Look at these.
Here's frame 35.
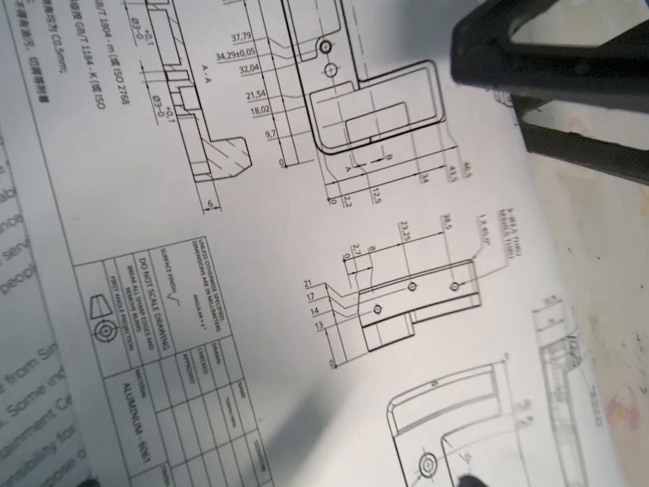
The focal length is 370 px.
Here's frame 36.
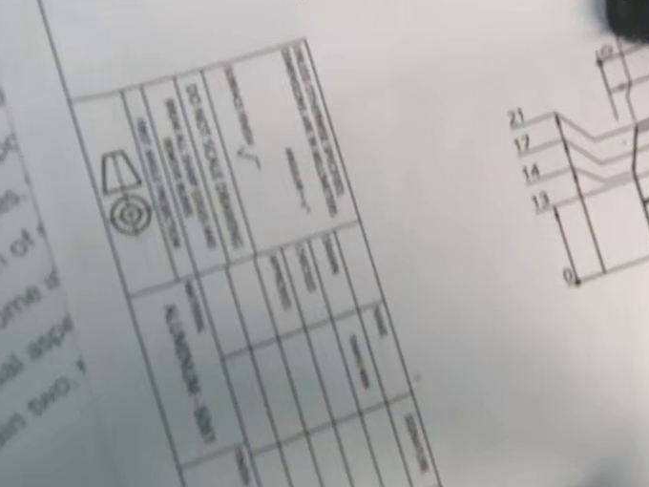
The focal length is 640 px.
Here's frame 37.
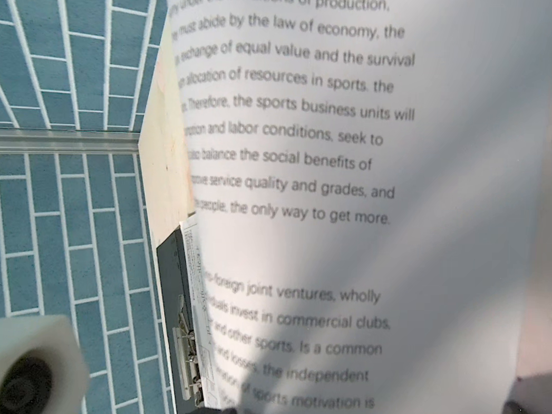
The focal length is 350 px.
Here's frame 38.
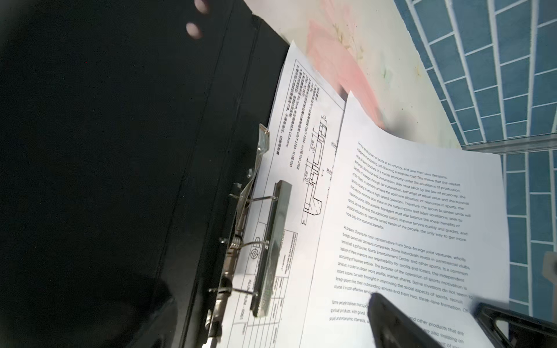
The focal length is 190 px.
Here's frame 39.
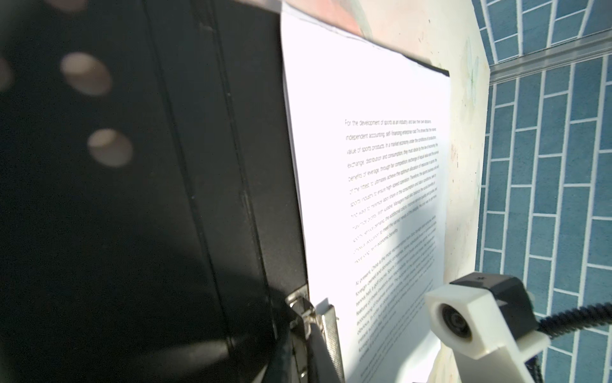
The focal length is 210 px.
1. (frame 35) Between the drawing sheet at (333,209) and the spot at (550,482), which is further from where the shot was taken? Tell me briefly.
The spot at (550,482), I'd say.
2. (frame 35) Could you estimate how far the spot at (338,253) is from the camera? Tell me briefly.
About 5.2 inches from the camera.
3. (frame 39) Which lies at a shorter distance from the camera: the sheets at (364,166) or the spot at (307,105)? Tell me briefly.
The spot at (307,105) is nearer the lens.
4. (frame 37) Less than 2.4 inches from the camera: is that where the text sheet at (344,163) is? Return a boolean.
false
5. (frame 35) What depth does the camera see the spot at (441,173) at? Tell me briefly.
Looks like 6.0 inches.
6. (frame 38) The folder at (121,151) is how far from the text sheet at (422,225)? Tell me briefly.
~10.5 inches
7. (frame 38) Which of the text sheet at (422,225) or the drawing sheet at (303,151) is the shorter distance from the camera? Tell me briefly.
The drawing sheet, I think.
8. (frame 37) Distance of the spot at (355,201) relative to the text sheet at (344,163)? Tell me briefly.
Roughly 0.3 inches.
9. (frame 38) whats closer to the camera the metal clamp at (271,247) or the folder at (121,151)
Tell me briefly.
The folder is closest.
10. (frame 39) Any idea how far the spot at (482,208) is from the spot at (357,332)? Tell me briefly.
Estimated: 25.2 inches.
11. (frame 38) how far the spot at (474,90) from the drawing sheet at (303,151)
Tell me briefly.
~22.1 inches
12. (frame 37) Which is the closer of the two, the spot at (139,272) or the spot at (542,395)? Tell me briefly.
The spot at (542,395) is nearer.
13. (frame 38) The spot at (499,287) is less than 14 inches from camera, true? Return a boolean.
true
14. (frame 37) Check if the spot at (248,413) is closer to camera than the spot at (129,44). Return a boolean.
true
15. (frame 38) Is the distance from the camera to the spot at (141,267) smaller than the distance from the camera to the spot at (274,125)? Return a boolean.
true
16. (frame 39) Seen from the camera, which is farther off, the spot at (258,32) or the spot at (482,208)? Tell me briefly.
Probably the spot at (482,208).
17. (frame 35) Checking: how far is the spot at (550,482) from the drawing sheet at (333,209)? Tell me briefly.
It comes to 5.4 inches.
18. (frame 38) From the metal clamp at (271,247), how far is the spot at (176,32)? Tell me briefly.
Looks like 4.6 inches.
